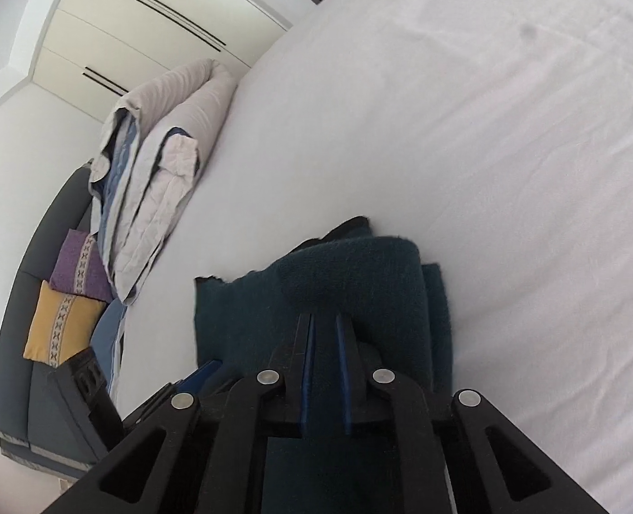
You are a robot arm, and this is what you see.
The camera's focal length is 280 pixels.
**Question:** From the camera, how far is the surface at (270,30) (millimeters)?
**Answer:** 1465mm.

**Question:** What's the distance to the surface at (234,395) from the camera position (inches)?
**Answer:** 2.8in.

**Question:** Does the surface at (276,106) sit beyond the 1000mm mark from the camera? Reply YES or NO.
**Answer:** NO.

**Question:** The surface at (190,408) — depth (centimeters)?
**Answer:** 6.4cm.

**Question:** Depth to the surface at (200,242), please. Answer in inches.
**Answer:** 17.4in.

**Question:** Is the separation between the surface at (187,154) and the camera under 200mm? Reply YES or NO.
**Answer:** NO.

